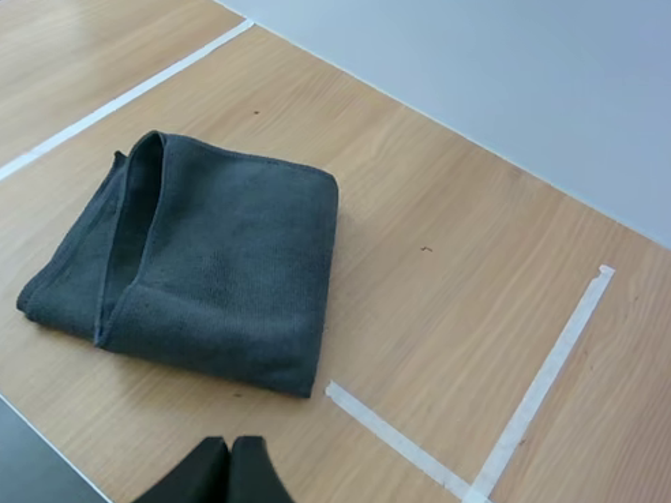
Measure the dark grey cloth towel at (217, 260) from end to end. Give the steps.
True size ≈ 20.4 cm
Endpoints: (73, 225), (328, 287)
Size in the image = √((328 − 73)² + (287 − 225)²) = 262 px
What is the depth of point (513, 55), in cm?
43.5
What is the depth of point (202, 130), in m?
0.489
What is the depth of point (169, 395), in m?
0.353
